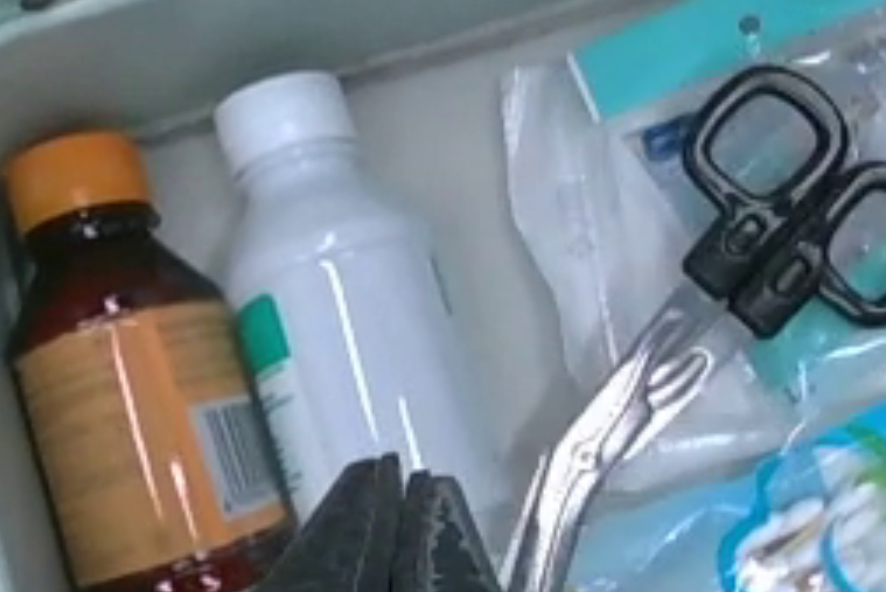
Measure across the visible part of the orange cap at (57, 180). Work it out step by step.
Real span ≈ 2.8 cm
Edges: (10, 193), (142, 158)
Apparent span = √((142 - 10)² + (193 - 158)²) = 137 px
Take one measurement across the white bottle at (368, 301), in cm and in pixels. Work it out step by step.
Real span ≈ 4.1 cm
Edges: (244, 340), (438, 280)
Apparent span = √((438 - 244)² + (340 - 280)²) = 203 px
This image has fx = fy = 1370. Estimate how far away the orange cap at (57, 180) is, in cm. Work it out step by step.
Depth = focal length · real span / apparent span = 1370 · 2.8 / 137 = 28.0 cm
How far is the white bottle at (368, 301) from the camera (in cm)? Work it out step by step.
Depth = focal length · real span / apparent span = 1370 · 4.1 / 203 = 27.7 cm
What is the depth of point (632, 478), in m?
0.302
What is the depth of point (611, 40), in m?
0.313
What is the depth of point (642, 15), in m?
0.334
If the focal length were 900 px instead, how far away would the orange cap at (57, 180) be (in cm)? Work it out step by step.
Depth = focal length · real span / apparent span = 900 · 2.8 / 137 = 18.4 cm
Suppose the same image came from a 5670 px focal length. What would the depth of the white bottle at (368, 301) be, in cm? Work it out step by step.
Depth = focal length · real span / apparent span = 5670 · 4.1 / 203 = 114.5 cm
